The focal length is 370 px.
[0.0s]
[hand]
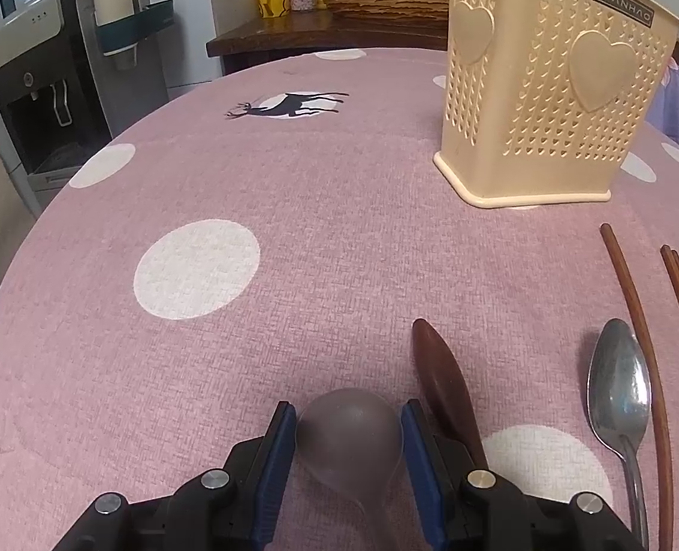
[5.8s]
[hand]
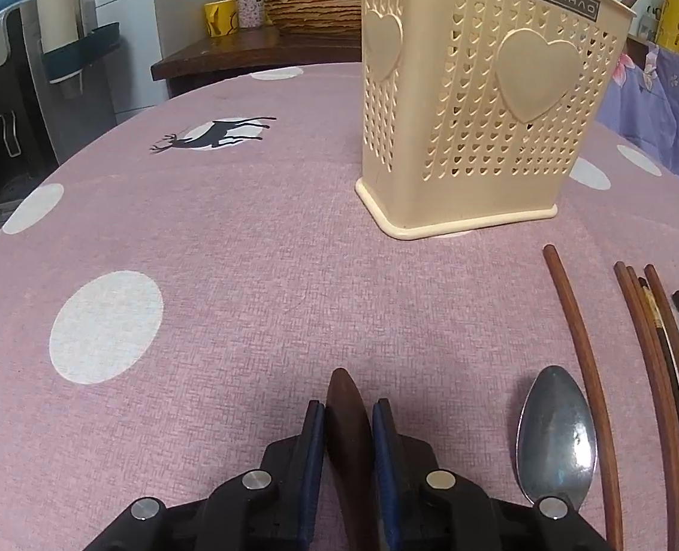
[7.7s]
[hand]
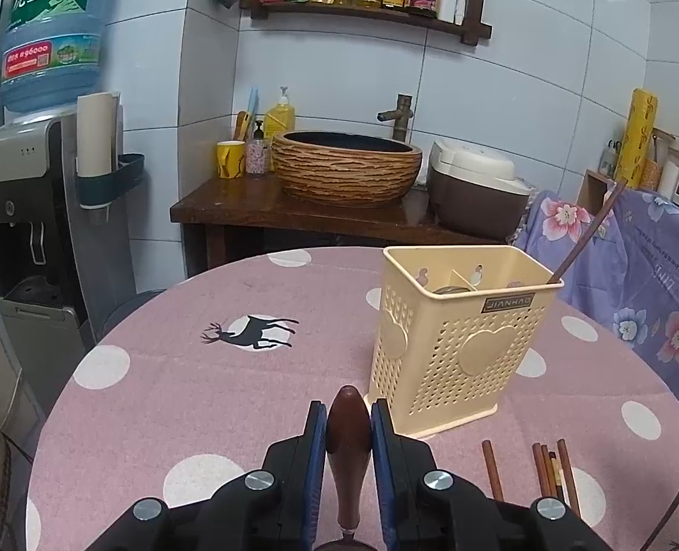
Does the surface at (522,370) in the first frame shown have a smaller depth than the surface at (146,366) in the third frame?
Yes.
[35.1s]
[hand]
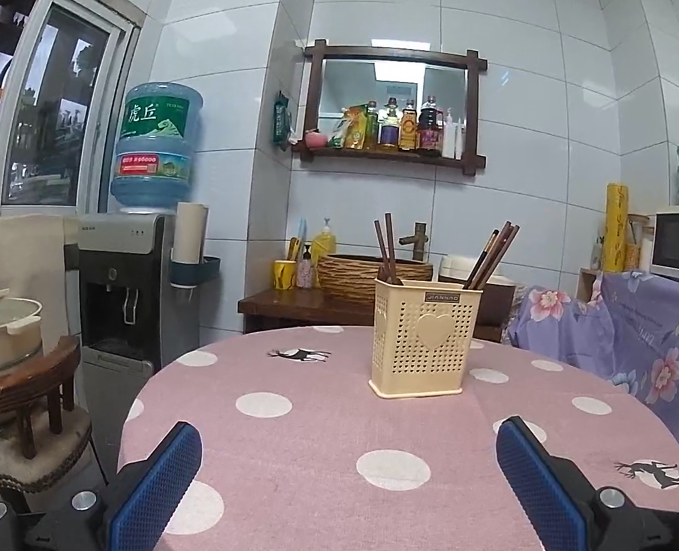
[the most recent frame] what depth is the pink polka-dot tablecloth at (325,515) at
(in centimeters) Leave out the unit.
23.5
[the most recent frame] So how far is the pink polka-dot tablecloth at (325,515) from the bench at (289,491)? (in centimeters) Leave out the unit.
4.0
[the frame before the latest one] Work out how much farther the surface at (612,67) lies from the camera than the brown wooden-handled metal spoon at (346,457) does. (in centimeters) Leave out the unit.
80.2
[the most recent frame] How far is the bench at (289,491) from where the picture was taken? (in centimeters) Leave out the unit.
26.1
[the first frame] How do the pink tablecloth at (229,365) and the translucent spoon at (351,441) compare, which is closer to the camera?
translucent spoon
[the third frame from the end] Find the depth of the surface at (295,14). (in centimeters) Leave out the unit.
58.5
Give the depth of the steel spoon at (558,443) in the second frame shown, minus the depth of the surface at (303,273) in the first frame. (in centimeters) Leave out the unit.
-6.9
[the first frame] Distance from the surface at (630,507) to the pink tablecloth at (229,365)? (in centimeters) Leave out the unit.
17.3
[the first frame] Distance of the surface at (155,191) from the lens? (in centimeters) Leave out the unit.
22.6
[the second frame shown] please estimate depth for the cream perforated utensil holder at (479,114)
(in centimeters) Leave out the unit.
14.7
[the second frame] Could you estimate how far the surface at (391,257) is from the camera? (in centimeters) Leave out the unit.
18.2
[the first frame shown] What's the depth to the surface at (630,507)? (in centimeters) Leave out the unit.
8.5
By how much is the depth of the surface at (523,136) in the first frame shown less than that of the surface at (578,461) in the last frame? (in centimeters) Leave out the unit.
13.0
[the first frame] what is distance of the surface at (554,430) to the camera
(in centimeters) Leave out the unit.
11.3
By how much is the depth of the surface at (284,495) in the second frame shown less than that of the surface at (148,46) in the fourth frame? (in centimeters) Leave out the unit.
99.5
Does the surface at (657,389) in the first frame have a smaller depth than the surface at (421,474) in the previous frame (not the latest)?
No.
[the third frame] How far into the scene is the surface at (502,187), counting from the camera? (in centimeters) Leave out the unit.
69.8
